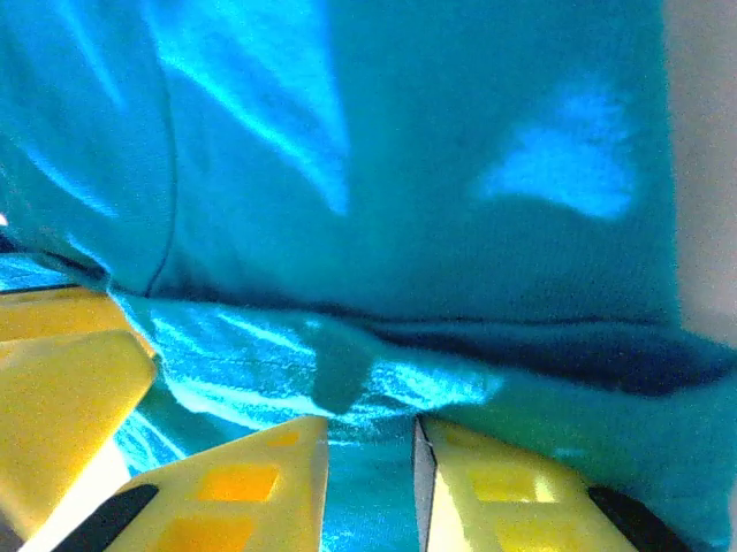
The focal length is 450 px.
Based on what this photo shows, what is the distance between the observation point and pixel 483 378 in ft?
0.262

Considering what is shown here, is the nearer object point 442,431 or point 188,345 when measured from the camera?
point 442,431

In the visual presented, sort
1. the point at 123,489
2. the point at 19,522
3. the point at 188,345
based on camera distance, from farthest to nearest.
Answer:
the point at 188,345 > the point at 19,522 > the point at 123,489

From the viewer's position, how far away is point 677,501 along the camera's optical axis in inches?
2.82

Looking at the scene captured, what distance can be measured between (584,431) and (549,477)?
0.53 inches

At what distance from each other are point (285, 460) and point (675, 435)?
0.061 meters

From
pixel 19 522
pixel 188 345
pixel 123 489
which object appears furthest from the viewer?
pixel 188 345

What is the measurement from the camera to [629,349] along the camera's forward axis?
0.234ft

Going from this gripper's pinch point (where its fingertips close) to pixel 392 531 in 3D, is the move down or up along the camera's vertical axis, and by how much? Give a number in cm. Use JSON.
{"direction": "down", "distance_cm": 3.1}

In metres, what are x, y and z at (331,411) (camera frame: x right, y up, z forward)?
(-0.008, -0.029, 0.098)

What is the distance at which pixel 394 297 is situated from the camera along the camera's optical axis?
8.5cm

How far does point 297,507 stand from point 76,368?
6.6 centimetres

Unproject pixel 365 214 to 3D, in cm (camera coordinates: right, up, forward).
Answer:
(0.0, 1.1, 8.0)

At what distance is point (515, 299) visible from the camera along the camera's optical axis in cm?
7.8

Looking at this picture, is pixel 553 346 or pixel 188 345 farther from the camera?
pixel 188 345

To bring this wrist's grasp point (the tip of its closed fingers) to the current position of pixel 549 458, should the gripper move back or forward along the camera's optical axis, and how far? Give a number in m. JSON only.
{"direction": "back", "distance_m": 0.023}

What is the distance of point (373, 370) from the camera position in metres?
0.090

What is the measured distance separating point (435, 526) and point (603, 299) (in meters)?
0.044

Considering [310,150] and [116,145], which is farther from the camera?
[116,145]

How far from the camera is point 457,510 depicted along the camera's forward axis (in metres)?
0.058

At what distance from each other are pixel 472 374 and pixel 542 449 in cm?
1.7

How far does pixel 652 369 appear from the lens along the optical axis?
7.0cm

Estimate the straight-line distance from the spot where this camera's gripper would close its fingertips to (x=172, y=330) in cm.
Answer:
5.6

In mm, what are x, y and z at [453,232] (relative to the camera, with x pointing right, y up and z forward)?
(15, 7, 76)

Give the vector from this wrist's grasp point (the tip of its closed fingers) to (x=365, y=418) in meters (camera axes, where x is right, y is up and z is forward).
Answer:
(-0.001, 0.003, 0.002)

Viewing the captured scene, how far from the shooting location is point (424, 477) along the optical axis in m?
0.080
